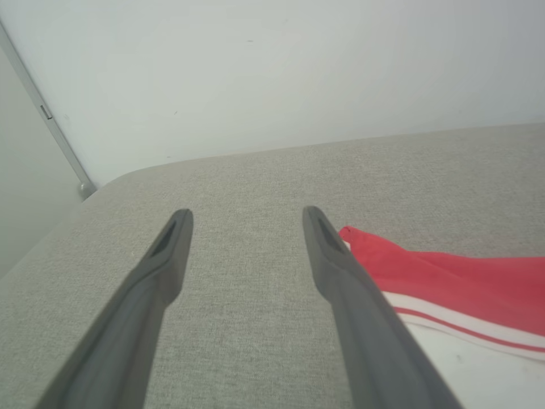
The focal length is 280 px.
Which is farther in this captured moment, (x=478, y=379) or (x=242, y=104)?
(x=242, y=104)

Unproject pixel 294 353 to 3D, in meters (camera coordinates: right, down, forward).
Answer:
(0.015, 0.099, 0.186)

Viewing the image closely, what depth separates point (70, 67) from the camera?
615 mm

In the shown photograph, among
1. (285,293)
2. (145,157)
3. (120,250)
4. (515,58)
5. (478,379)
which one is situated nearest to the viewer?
(478,379)

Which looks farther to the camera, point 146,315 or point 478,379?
point 478,379

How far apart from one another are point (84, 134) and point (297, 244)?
0.74 meters

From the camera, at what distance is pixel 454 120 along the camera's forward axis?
0.59 metres

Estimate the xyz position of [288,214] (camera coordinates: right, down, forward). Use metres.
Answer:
(0.018, 0.010, 0.300)

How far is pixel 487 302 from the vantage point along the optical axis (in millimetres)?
187

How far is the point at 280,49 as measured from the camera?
551 mm

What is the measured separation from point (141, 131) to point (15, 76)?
30.8 centimetres

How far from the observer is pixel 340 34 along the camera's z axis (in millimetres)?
524

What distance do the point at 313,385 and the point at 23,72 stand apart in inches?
34.75

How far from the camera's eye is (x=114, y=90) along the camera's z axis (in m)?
0.64

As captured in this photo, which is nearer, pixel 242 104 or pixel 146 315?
pixel 146 315

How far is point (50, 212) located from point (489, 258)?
2.879ft

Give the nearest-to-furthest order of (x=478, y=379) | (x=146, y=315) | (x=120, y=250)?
1. (x=146, y=315)
2. (x=478, y=379)
3. (x=120, y=250)

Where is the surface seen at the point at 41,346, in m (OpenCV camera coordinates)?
(-0.194, 0.120, 0.221)

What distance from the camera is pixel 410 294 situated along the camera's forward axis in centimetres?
20.1

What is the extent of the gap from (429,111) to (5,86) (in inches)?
37.18

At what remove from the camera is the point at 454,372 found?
0.534ft

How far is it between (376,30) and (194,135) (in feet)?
1.50

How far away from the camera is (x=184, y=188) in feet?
1.29
